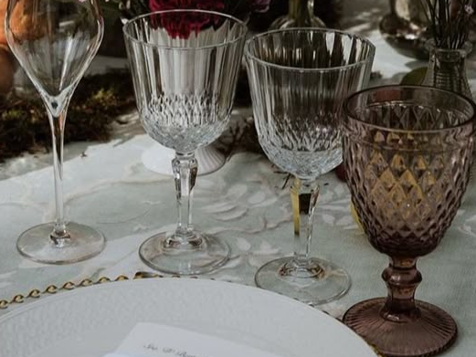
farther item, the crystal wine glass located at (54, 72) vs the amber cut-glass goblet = The crystal wine glass
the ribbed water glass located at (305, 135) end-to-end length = 181 millimeters
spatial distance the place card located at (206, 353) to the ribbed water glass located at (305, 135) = 187 millimeters
